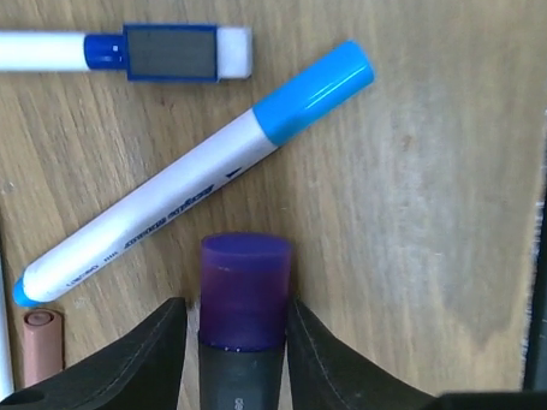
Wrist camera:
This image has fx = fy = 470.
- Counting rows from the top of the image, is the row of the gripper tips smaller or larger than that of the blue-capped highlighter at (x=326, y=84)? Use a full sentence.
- The row number is larger for the gripper tips.
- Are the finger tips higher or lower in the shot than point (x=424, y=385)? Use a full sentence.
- The finger tips are higher in the shot.
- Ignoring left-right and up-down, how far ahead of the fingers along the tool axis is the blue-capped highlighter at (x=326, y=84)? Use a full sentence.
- Looking down the gripper's axis, the fingertips are behind the blue-capped highlighter at (x=326, y=84) by 2 centimeters.
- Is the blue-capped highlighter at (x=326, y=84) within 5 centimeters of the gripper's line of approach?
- No.
